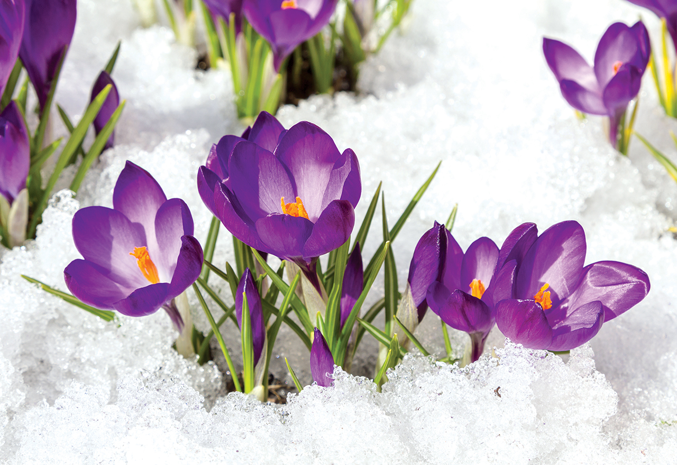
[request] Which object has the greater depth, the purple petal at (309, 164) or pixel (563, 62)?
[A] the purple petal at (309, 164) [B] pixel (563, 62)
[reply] [B]
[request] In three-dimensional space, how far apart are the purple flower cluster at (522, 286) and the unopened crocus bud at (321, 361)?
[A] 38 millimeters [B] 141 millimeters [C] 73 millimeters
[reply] [C]
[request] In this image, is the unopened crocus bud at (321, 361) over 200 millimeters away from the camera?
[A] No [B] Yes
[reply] [B]
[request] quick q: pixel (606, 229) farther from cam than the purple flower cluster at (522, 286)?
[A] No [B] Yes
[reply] [B]
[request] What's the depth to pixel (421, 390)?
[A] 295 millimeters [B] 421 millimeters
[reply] [A]
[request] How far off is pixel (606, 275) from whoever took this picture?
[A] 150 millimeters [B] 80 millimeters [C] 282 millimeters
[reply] [C]
